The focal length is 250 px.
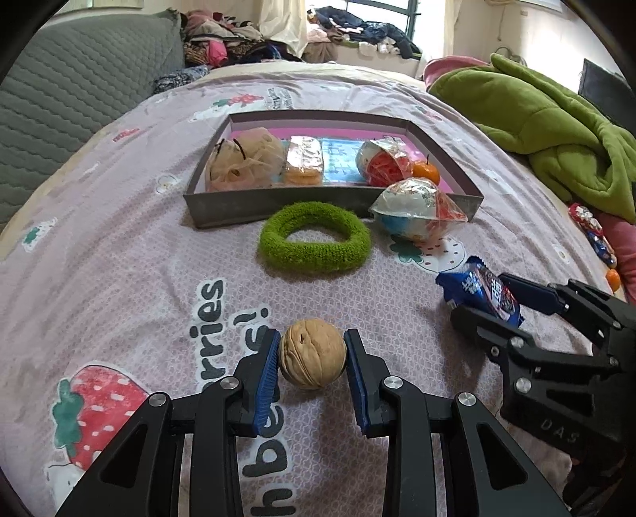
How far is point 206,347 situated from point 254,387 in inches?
2.84

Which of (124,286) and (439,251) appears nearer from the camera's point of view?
(124,286)

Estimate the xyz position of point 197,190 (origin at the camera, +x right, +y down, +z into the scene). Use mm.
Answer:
(-111, -78, 205)

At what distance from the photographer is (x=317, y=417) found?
0.107 meters

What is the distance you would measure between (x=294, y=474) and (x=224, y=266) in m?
0.144

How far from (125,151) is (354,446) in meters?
0.498

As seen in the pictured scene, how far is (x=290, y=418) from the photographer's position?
10.7 centimetres

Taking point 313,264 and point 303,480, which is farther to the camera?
point 313,264

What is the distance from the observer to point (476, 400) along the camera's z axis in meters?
0.061

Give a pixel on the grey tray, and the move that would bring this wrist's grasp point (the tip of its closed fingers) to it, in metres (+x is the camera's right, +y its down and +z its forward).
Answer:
(278, 203), offset (-0.029, -0.092, 0.065)

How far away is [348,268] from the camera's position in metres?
0.163

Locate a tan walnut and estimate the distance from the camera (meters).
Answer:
(312, 354), 0.096 meters

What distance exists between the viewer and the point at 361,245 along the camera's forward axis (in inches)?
6.42

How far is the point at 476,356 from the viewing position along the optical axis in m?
0.127

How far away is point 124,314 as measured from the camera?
13.5cm

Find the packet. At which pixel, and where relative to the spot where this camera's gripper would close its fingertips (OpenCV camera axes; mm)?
[483, 292], offset (97, -23, -15)

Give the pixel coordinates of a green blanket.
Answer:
(549, 131)

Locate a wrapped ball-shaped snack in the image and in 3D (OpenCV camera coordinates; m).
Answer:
(417, 215), at (0.075, -0.041, 0.162)

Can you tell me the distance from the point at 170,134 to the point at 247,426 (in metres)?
0.448

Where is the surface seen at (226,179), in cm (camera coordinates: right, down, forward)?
(-8.0, -8.5, 20.3)

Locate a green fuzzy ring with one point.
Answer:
(314,243)

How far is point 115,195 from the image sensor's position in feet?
0.708

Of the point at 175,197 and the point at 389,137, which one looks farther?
the point at 389,137
